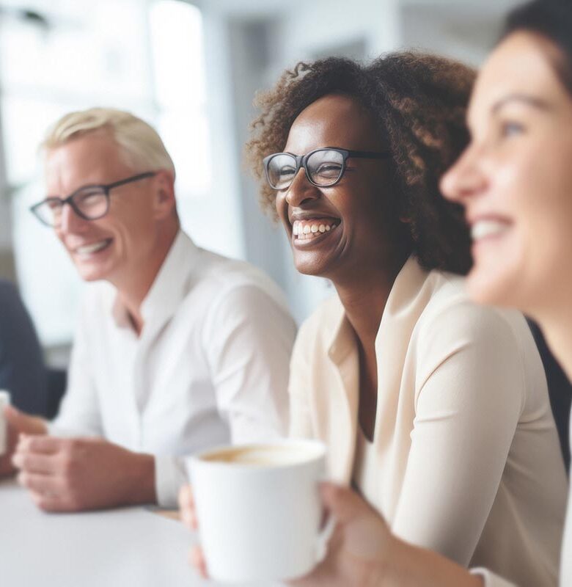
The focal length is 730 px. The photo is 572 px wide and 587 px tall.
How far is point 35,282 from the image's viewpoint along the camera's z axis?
4648 millimetres

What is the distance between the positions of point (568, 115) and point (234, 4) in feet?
19.9

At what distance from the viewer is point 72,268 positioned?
4.86 meters

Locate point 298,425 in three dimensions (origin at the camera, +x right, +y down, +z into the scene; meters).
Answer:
(0.02, 0.24, 1.35)

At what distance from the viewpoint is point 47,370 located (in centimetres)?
268

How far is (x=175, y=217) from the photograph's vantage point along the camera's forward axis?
1887mm

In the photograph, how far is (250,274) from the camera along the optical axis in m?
1.70

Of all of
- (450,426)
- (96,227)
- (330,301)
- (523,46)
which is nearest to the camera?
(523,46)

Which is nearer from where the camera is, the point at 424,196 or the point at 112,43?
the point at 424,196

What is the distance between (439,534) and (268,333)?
0.76 metres

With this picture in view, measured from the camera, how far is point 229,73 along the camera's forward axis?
6484mm

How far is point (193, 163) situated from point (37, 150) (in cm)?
438

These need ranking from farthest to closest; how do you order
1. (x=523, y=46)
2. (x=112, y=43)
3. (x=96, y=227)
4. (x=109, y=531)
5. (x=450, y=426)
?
(x=112, y=43) > (x=96, y=227) > (x=109, y=531) > (x=450, y=426) > (x=523, y=46)

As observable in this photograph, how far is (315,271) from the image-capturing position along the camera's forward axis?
1167mm

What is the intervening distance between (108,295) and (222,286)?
519mm

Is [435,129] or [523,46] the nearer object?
[523,46]

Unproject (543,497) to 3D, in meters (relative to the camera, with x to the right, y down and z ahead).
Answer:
(0.37, 0.29, 1.05)

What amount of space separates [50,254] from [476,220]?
4.44 meters

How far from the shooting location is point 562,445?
1.12m

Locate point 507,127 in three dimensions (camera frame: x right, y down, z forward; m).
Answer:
(0.18, -0.13, 0.59)

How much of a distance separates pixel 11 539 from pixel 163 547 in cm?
28

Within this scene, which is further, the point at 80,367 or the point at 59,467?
the point at 80,367

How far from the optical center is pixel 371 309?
1.23m
